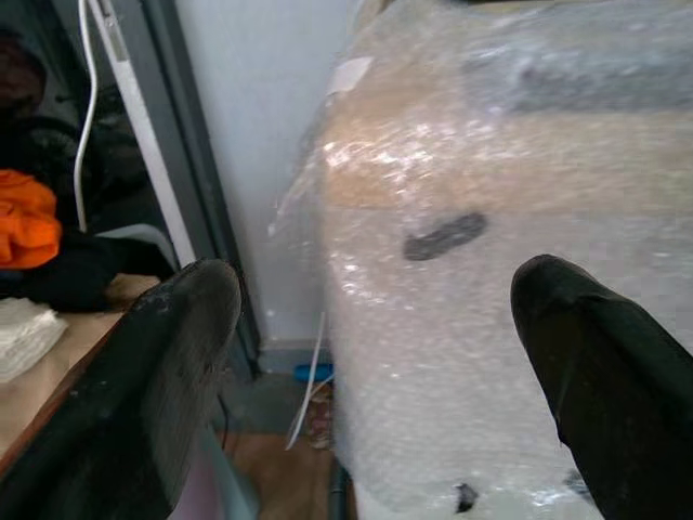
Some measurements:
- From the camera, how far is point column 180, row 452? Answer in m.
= 0.071
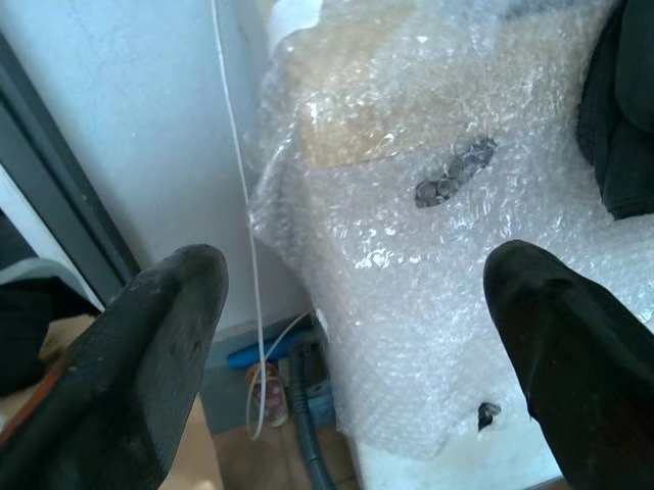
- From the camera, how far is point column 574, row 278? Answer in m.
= 0.077
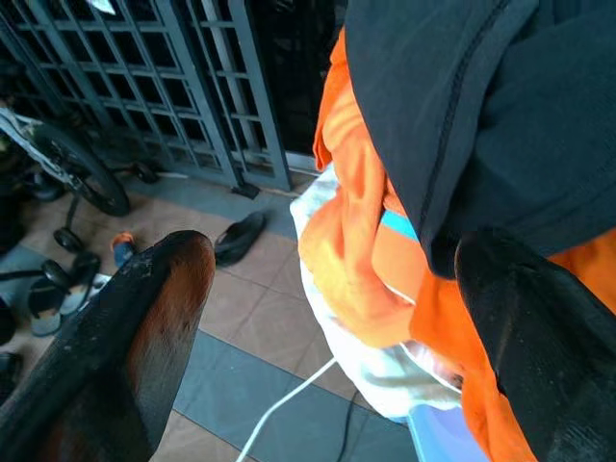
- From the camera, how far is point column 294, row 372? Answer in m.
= 0.876
